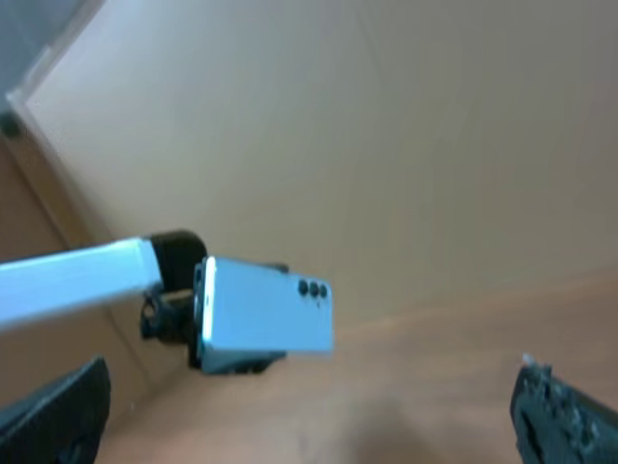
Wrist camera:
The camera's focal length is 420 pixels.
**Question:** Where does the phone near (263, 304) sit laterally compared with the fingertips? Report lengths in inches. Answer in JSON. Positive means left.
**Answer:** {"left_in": 1.7}

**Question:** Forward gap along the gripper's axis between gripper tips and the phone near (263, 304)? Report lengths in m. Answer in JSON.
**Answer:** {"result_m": 0.216}

